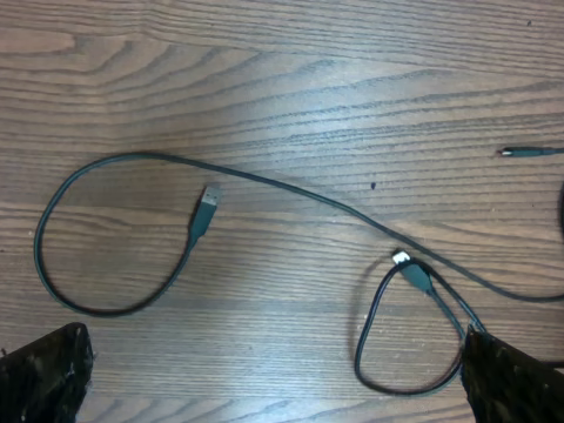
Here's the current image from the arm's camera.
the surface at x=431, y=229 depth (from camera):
0.316 meters
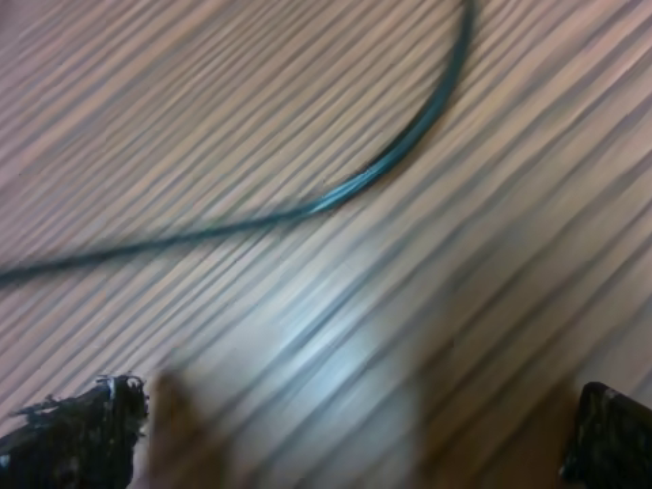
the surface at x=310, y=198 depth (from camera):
0.113 meters
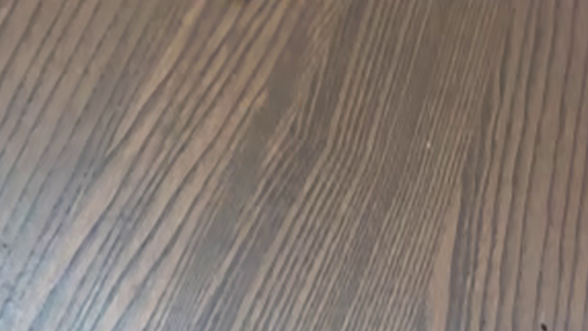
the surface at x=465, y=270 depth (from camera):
0.343 meters
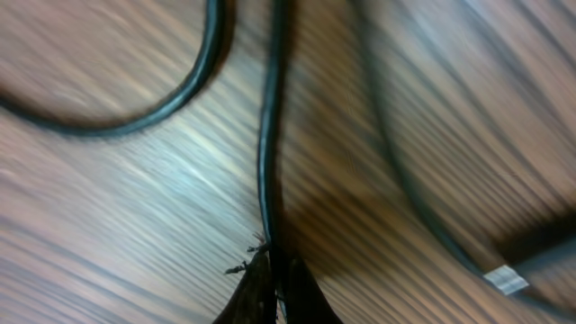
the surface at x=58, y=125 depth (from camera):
0.087 meters
